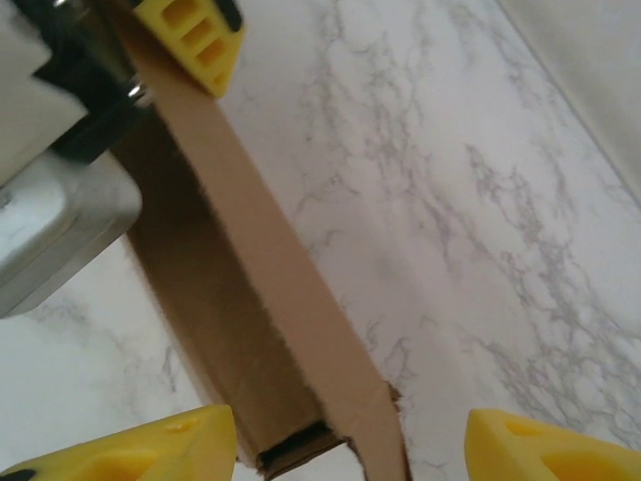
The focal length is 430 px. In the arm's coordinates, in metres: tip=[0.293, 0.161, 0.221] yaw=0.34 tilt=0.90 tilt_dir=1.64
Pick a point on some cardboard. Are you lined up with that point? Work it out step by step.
Cardboard: pixel (273, 348)
Going straight down, the gripper lands at: (308, 434)
Error right in the picture ≈ -0.013 m
Error up in the picture ≈ 0.025 m
Picture right, in the arm's axes = (cos(yaw), sin(yaw)) = (cos(0.34), sin(0.34)) = (0.943, 0.333)
Picture up, in the arm's axes = (-sin(yaw), cos(yaw)) = (-0.333, 0.943)
Move = error right × picture right + error up × picture up = -0.013 × (0.943, 0.333) + 0.025 × (-0.333, 0.943) = (-0.021, 0.019) m
Target = tip + move = (0.293, 0.161) + (-0.021, 0.019) = (0.272, 0.180) m
Length of the move = √((-0.021)² + 0.019²) = 0.028 m
Lined up (within 0.02 m)? 0.028 ≥ 0.02, so no
